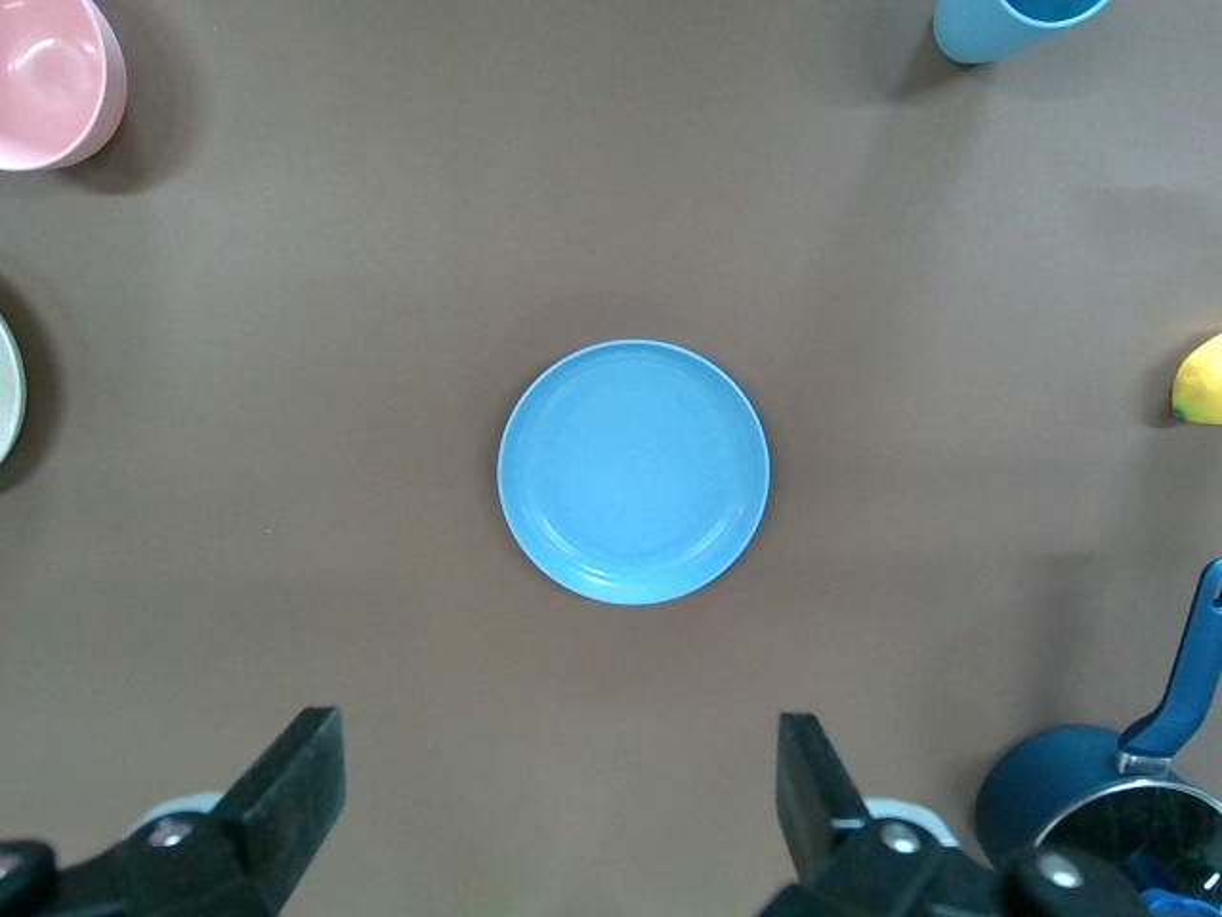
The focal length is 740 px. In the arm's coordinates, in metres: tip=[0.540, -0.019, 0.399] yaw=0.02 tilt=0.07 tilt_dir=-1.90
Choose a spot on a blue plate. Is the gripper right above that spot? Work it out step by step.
Blue plate: pixel (634, 449)
Going straight down, the gripper lands at: (608, 447)
Offset right in the image: about 0.020 m
Offset up in the image: about -0.002 m
Image right, in the arm's axes = (cos(yaw), sin(yaw)) = (cos(0.02), sin(0.02)) = (1.000, 0.020)
Image up, in the arm's axes = (-sin(yaw), cos(yaw)) = (-0.020, 1.000)
Move = offset right * image right + offset up * image up = 0.020 * (1.000, 0.020) + (-0.002) * (-0.020, 1.000) = (0.020, -0.002) m
Goal = tip + move = (0.540, -0.019) + (0.020, -0.002) = (0.560, -0.021) m
Distance to move = sqrt(0.020^2 + (-0.002)^2) = 0.02010 m
Lined up (within 0.02 m)? 0.02010 >= 0.02, so no
